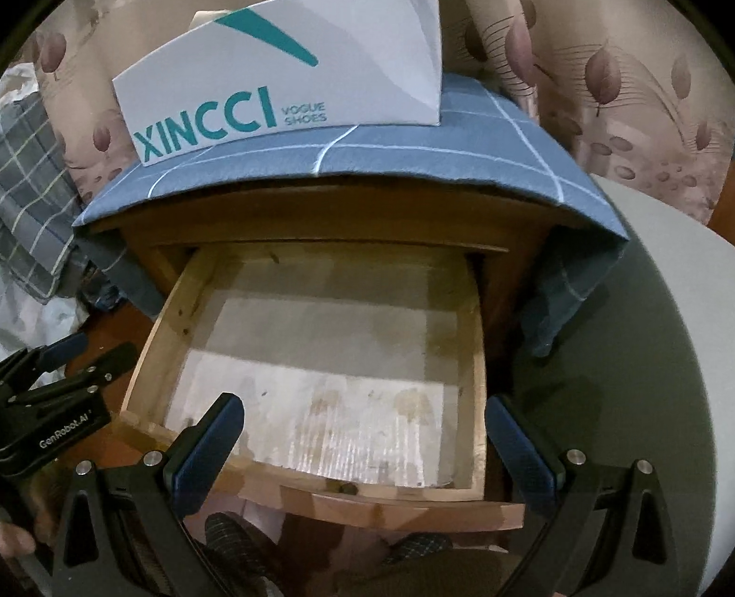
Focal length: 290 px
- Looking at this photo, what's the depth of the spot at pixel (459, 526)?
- It's 113 mm away.
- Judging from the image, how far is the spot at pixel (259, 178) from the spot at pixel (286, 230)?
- Approximately 92 mm.
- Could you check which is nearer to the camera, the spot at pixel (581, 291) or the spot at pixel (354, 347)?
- The spot at pixel (581, 291) is in front.
